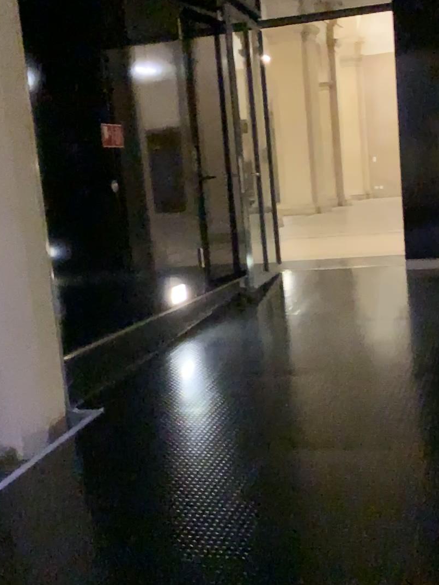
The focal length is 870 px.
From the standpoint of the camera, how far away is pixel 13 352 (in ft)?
16.3

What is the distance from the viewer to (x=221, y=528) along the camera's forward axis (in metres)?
3.44

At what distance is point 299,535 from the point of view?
329 cm

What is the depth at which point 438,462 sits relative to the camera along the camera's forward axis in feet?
12.2
